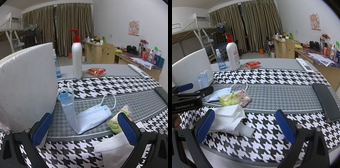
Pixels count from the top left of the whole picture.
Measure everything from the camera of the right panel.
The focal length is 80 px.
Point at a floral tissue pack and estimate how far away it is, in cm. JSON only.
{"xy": [236, 98], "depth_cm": 20.4}
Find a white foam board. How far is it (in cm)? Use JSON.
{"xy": [190, 64], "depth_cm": 22.1}
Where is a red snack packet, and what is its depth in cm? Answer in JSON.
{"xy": [252, 64], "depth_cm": 37.9}
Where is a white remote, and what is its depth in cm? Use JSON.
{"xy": [304, 65], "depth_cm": 31.4}
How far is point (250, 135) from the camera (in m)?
0.140
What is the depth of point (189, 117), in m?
0.203
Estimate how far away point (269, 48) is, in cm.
276.2
